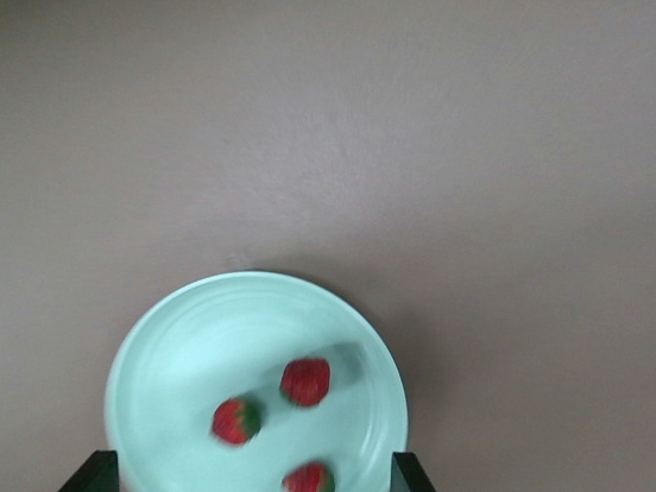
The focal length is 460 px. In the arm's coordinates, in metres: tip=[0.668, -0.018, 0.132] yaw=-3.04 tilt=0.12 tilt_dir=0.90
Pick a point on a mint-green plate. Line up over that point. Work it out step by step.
Mint-green plate: at (219, 341)
Spot straight below the gripper: (288, 341)
Gap right in the picture ≈ -0.047 m
Gap up in the picture ≈ 0.000 m
Picture right, in the arm's axes = (cos(yaw), sin(yaw)) = (cos(-3.04), sin(-3.04)) = (-0.995, -0.101)
Picture up, in the arm's axes = (-sin(yaw), cos(yaw)) = (0.101, -0.995)
Move = gap right · picture right + gap up · picture up = -0.047 · (-0.995, -0.101) + 0.000 · (0.101, -0.995) = (0.047, 0.005) m
Target = tip + move = (0.668, -0.018) + (0.047, 0.005) = (0.715, -0.013) m
Length of the move = √(0.047² + 0.005²) = 0.047 m
Already lined up (within 0.02 m)? 0.047 ≥ 0.02, so no
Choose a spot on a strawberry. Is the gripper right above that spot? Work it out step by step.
Strawberry: at (303, 386)
Spot straight below the gripper: (288, 341)
Gap right in the picture ≈ 0.011 m
Gap up in the picture ≈ -0.023 m
Picture right, in the arm's axes = (cos(yaw), sin(yaw)) = (cos(-3.04), sin(-3.04)) = (-0.995, -0.101)
Picture up, in the arm's axes = (-sin(yaw), cos(yaw)) = (0.101, -0.995)
Move = gap right · picture right + gap up · picture up = 0.011 · (-0.995, -0.101) + (-0.023) · (0.101, -0.995) = (-0.013, 0.022) m
Target = tip + move = (0.668, -0.018) + (-0.013, 0.022) = (0.655, 0.004) m
Length of the move = √((-0.013)² + 0.022²) = 0.026 m
Lined up (within 0.02 m)? 0.026 ≥ 0.02, so no
